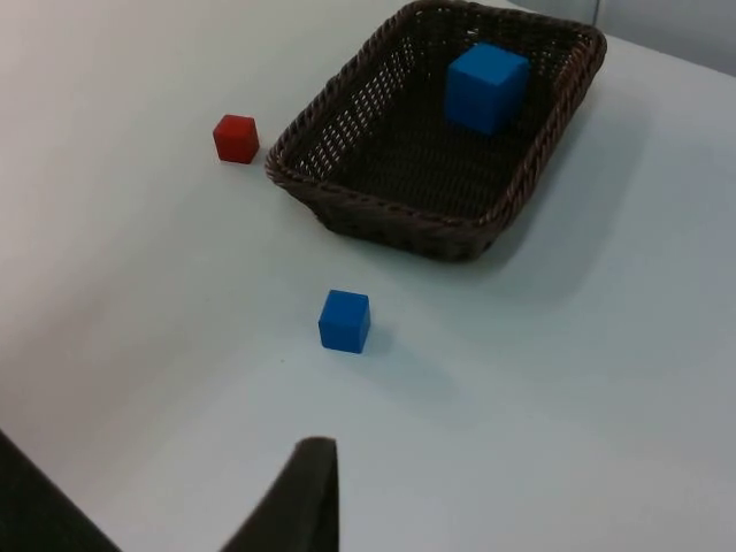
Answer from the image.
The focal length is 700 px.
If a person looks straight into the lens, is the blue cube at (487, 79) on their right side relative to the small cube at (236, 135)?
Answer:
no
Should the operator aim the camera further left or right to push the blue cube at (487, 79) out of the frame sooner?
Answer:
left
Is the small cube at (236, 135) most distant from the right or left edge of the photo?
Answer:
right
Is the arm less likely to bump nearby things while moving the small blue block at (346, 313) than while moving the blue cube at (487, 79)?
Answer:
yes
